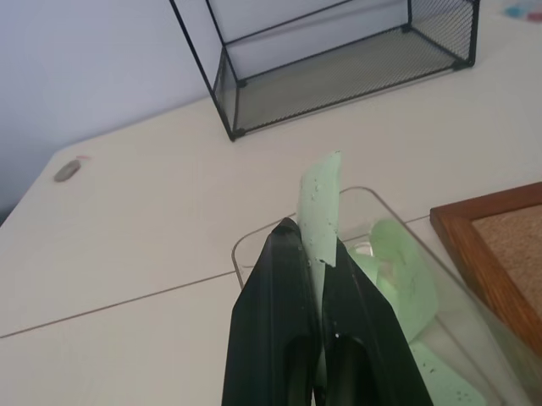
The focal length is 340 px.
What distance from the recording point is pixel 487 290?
0.189 m

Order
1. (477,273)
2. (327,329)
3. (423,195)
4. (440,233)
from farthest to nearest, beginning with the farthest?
1. (423,195)
2. (440,233)
3. (477,273)
4. (327,329)

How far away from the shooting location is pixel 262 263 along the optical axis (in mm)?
71

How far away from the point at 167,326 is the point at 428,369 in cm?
18.6

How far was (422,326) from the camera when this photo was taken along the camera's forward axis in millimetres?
190

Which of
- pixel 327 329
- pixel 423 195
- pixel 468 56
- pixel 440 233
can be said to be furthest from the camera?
pixel 468 56

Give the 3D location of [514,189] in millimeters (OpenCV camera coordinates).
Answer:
(175, -11, 237)

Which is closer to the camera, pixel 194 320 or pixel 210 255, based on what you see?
pixel 194 320

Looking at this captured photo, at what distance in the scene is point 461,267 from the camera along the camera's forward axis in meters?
0.209

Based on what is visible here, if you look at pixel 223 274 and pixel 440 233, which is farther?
pixel 223 274

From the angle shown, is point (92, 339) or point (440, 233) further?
point (92, 339)

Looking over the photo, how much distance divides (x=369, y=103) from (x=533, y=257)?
0.259m

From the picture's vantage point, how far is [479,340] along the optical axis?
0.580 ft

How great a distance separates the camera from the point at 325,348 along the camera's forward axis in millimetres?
61

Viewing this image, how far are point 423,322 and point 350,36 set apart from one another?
458 millimetres

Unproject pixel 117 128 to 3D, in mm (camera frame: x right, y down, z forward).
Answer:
(-267, -134, 576)

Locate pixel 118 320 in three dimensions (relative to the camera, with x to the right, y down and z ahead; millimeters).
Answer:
(-129, 98, 282)

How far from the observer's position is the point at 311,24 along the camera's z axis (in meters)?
0.500

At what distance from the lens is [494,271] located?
19.7cm

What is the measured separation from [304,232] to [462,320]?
159 millimetres

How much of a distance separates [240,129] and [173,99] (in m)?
0.183

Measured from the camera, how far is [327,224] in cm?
7.6

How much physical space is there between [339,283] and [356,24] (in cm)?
53.2
